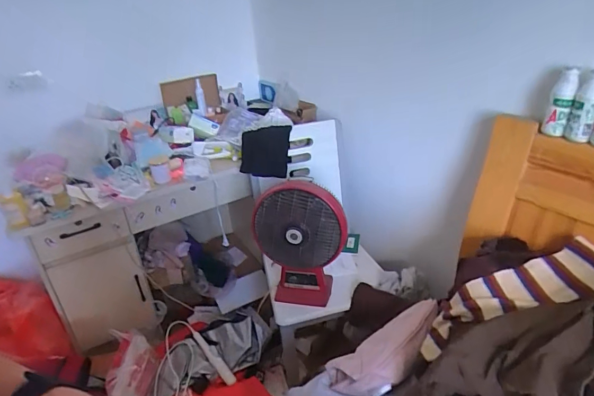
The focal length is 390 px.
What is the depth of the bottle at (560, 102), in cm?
83.9
